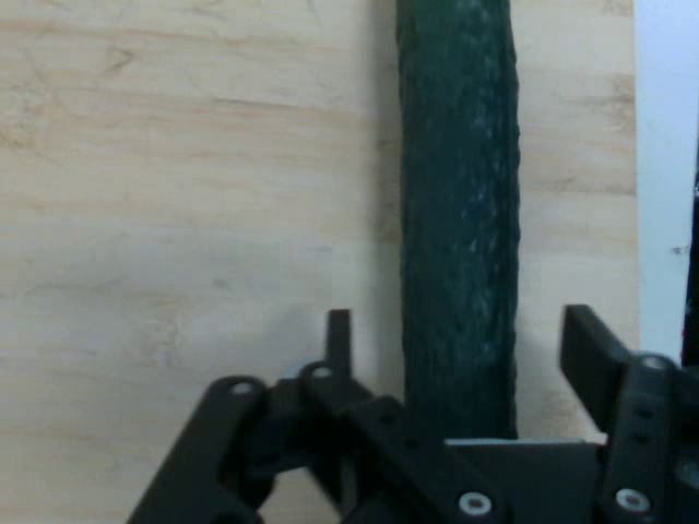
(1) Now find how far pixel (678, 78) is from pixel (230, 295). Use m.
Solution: Around 0.190m, point to point.
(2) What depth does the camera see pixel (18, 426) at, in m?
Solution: Pixel (18, 426) sits about 0.214m away.
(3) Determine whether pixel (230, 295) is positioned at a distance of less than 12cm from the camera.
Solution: No
